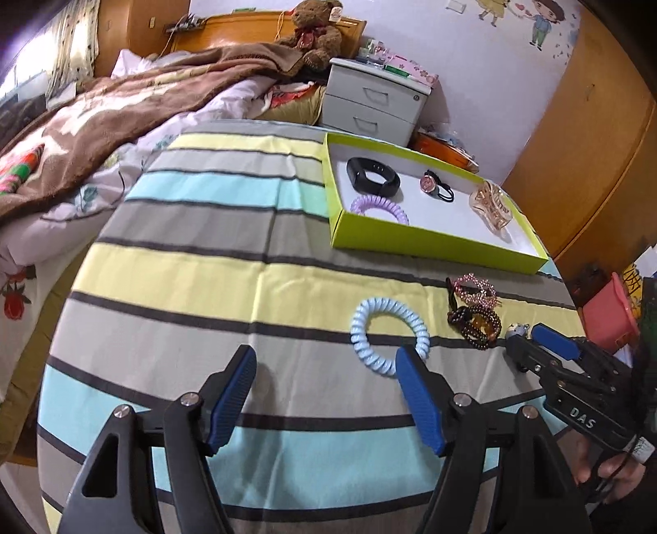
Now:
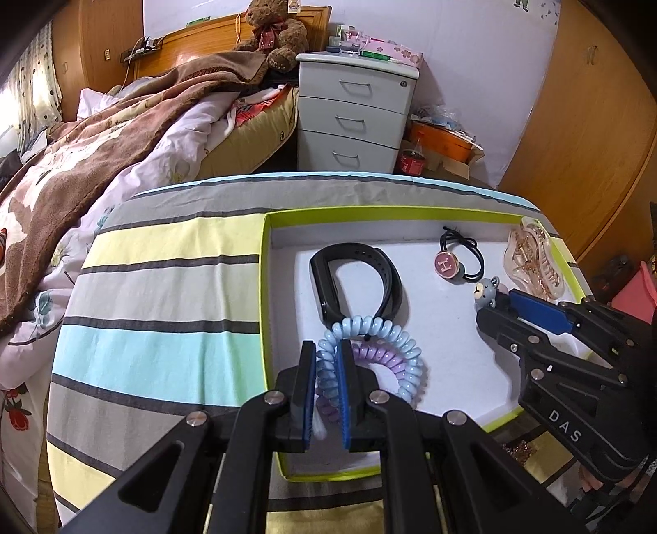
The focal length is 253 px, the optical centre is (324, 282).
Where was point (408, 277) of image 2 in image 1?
[404, 186]
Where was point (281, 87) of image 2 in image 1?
[311, 84]
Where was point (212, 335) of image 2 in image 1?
[285, 182]
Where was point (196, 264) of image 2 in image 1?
[272, 155]
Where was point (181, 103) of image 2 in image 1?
[231, 76]
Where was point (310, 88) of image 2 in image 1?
[336, 88]
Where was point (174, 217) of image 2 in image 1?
[251, 133]
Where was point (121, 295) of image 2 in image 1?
[210, 161]
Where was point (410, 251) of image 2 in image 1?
[405, 177]
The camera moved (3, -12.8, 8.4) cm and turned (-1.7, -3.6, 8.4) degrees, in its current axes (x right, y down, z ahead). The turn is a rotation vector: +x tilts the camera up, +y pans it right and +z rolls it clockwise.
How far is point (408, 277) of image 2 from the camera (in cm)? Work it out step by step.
Match in image 1: (404, 186)
Lens distortion: too large to triangulate
Depth ~ 17.2 cm
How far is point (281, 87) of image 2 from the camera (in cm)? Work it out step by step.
Match in image 1: (311, 84)
Lens distortion: too large to triangulate
Depth ~ 71.2 cm
